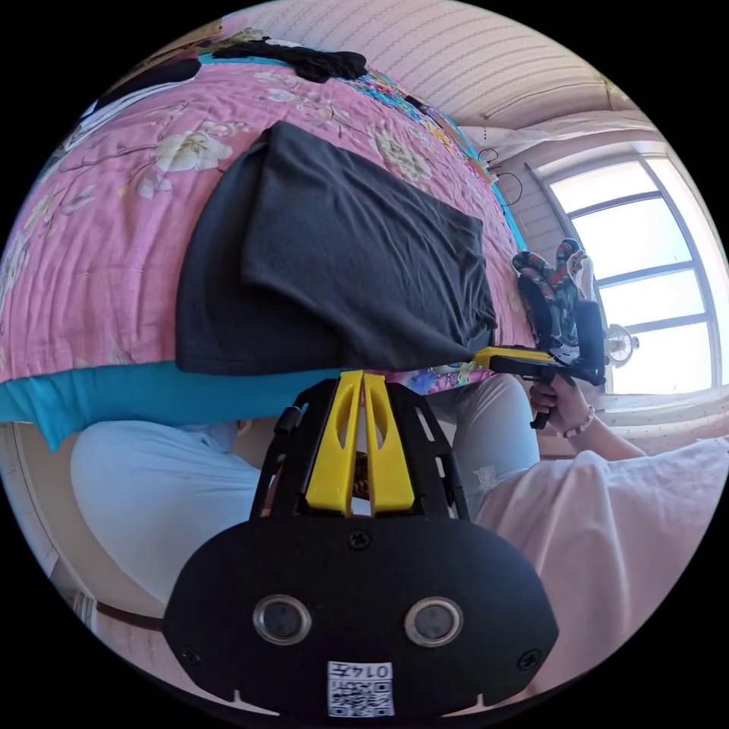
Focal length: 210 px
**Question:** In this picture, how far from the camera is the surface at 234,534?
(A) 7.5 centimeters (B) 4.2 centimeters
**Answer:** B

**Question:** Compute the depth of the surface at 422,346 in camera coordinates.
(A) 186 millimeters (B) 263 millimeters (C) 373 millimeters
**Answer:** B

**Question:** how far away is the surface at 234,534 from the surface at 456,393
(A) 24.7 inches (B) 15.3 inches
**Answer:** A

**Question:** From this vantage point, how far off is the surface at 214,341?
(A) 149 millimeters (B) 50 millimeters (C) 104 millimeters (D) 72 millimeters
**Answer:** A

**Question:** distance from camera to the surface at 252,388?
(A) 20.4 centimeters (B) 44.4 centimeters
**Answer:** A

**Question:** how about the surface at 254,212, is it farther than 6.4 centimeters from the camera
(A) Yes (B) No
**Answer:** A

